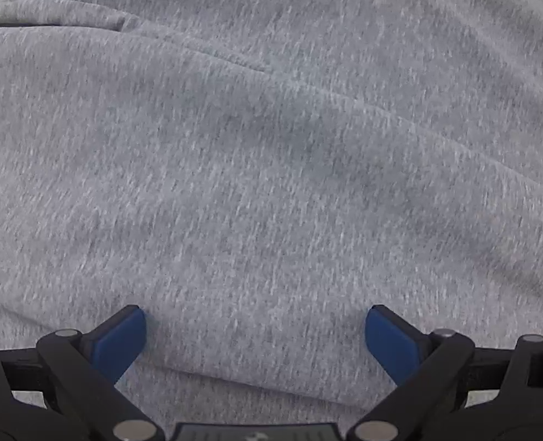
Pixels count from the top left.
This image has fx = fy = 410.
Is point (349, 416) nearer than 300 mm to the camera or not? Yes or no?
yes
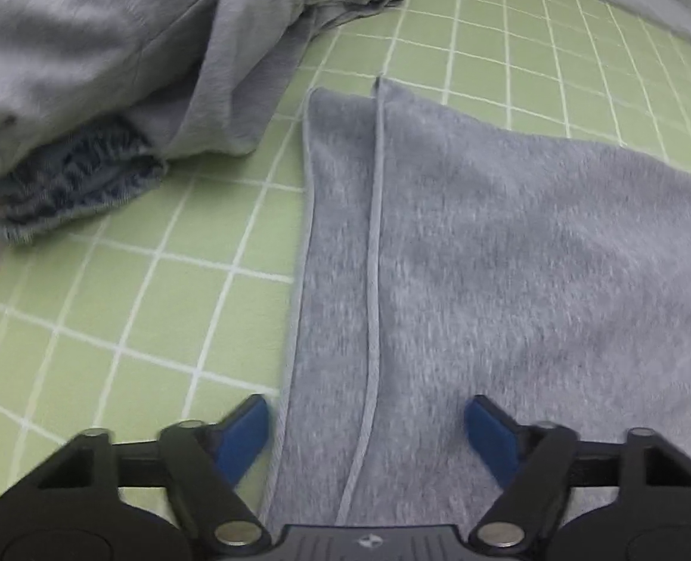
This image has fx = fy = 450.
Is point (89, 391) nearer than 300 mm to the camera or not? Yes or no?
yes
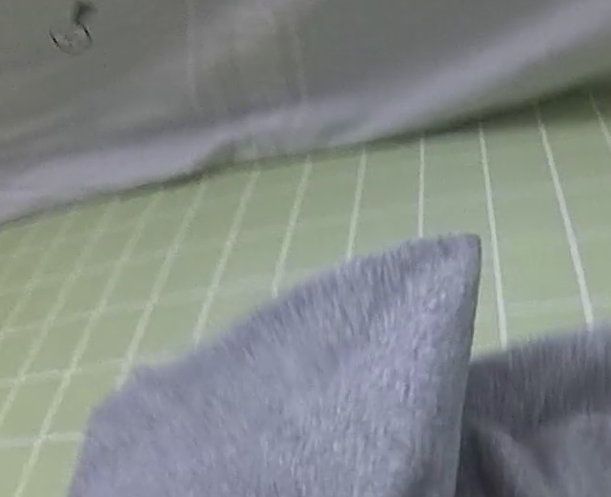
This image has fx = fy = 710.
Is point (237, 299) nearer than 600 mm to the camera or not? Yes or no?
yes
